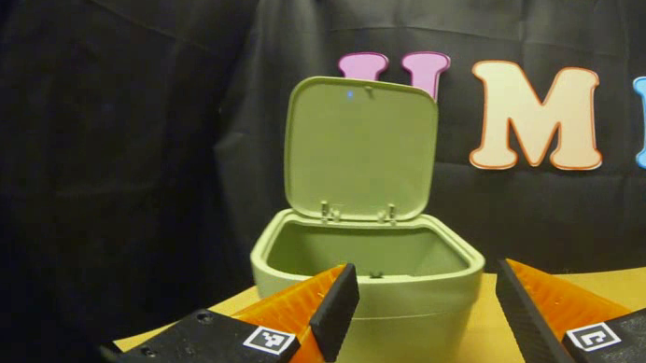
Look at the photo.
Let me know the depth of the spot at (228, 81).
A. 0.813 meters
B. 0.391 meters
A
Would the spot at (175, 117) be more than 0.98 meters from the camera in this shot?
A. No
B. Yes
A
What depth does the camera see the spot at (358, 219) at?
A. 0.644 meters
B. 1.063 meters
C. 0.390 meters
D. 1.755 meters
C
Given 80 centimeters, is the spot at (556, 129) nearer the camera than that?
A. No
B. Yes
B
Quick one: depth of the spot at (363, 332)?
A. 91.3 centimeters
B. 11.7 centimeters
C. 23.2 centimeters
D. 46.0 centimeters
C
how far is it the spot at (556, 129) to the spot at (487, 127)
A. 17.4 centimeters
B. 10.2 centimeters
A
